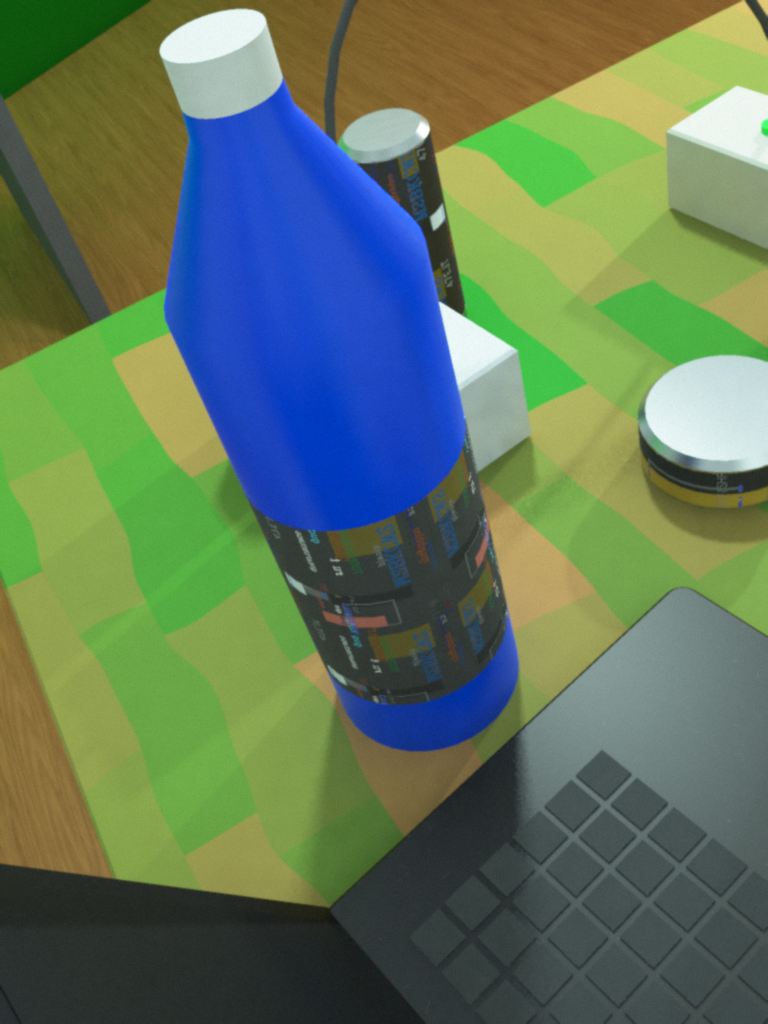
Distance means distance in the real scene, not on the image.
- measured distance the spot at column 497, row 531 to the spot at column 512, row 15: 267.2 centimeters.
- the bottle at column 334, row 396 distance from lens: 32.8 centimeters.
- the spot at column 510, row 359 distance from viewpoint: 55.8 centimeters.
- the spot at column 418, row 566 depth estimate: 39.3 centimeters.
